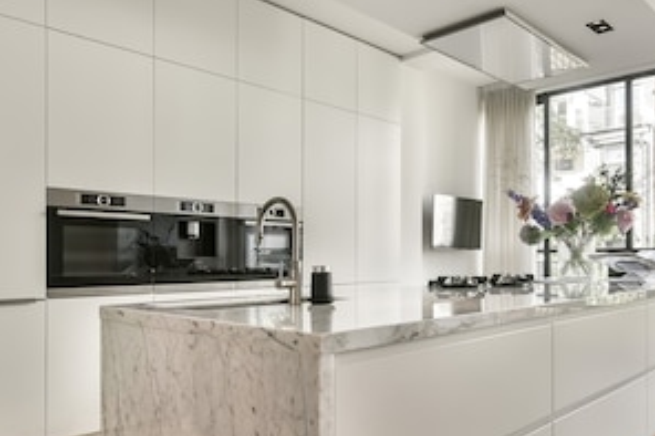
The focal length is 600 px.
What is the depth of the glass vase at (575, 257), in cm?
332.6
